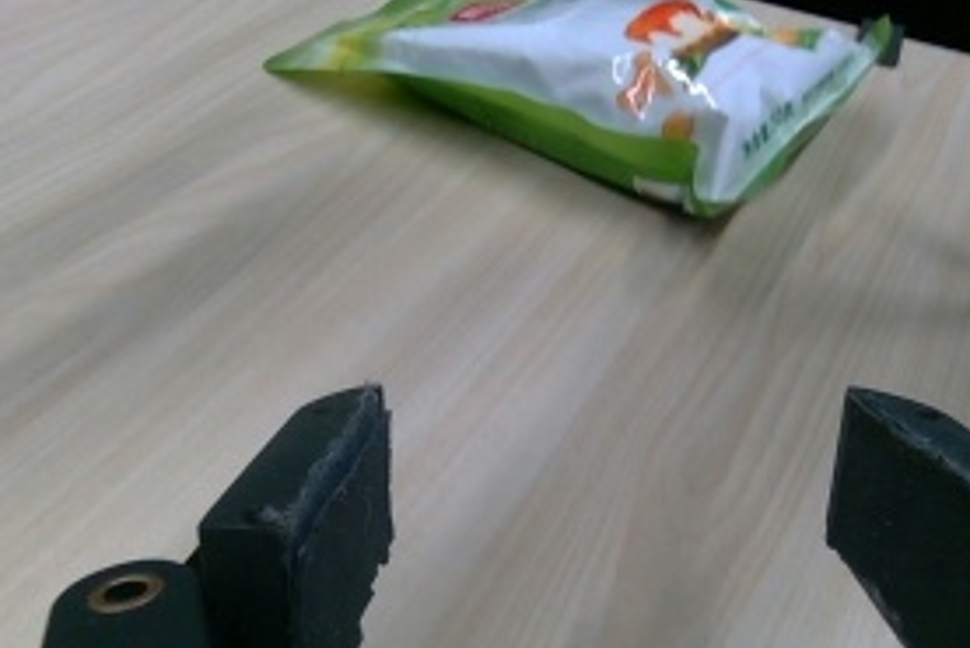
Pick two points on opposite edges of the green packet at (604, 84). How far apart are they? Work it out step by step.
Real size ≈ 19.4 cm
Opposite edges: (318, 34), (818, 122)
Size in the image = sqrt((818 - 318)^2 + (122 - 34)^2) = 508 px
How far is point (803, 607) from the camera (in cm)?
16.3
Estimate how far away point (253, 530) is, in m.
0.067
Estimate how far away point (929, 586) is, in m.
0.082
